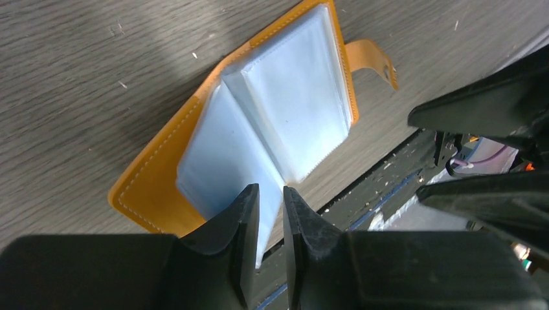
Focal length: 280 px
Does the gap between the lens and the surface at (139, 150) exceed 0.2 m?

Nope

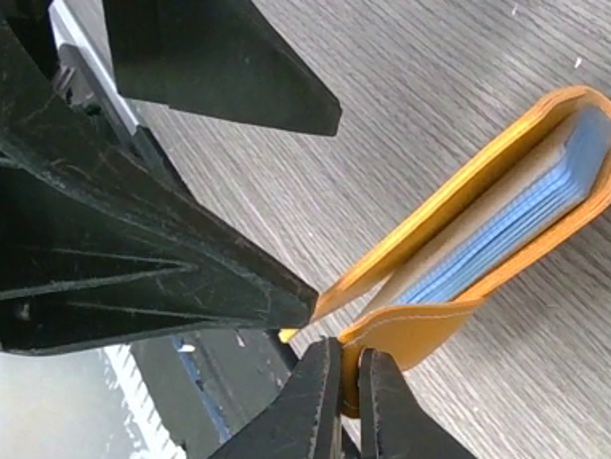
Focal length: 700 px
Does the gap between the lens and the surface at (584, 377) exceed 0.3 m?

Nope

